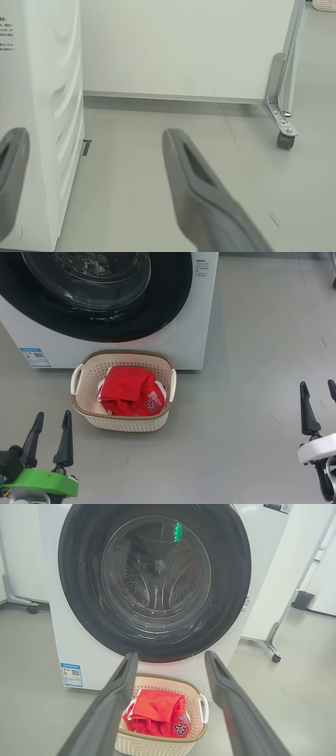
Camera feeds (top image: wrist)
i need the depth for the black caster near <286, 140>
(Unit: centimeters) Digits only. 101.2
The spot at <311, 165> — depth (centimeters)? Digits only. 96.4
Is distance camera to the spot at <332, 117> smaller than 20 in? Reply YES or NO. NO.
